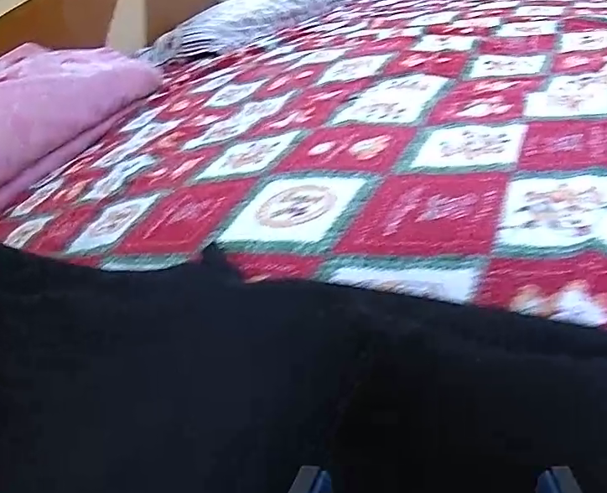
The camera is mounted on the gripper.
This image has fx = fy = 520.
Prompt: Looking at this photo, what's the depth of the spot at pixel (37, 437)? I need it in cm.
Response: 24.1 cm

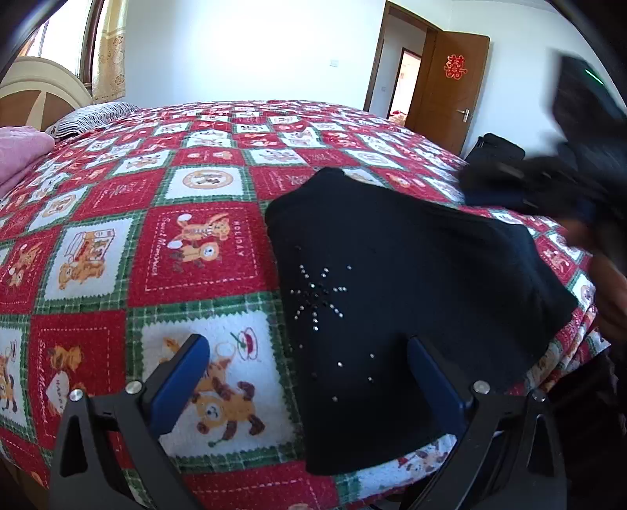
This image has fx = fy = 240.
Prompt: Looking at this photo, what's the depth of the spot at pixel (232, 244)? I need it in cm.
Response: 15.7 cm

